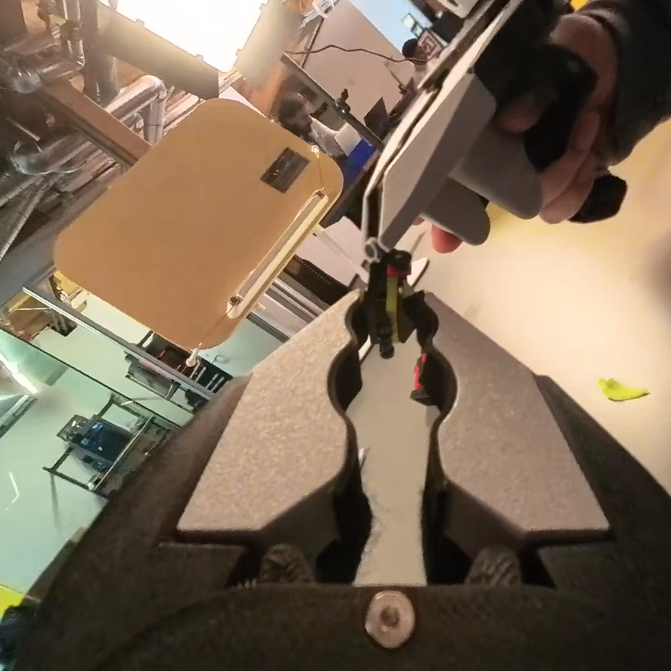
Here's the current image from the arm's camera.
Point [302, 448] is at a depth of 7.9 cm.
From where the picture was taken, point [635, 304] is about 18.4 cm away.
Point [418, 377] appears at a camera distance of 29.8 cm.
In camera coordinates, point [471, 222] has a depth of 18.2 cm.
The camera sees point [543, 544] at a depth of 5.8 cm.
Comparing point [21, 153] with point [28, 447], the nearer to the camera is point [21, 153].
